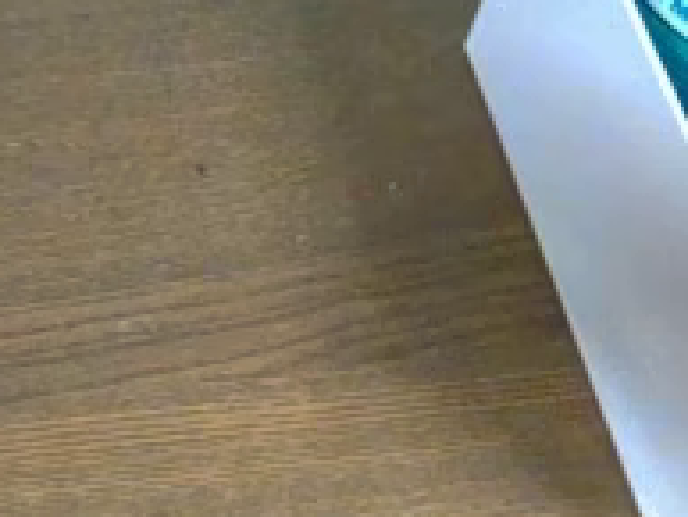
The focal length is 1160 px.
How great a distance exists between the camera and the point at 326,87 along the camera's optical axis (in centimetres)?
40.3

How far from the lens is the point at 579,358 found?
0.37 meters

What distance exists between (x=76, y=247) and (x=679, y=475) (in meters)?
0.18

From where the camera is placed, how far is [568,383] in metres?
0.36

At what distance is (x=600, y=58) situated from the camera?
32.9 centimetres

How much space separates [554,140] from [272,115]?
9.1cm

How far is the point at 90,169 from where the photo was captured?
14.72 inches

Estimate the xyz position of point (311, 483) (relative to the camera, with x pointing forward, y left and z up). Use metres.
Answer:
(0.335, 0.010, -0.065)

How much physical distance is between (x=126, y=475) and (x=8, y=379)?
1.84 inches

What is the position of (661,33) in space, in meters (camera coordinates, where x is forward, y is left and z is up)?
(0.342, -0.082, 0.060)

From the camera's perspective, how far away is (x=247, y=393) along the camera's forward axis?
34.5cm

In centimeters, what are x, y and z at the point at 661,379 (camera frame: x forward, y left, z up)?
(32.3, -7.9, -3.2)

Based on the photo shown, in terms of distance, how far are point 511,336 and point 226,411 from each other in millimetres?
90

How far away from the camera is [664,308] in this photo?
31.5 cm

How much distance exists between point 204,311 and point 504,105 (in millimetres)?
118

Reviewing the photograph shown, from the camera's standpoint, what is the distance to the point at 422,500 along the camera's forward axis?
33.8 cm

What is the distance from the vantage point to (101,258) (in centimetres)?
35.9
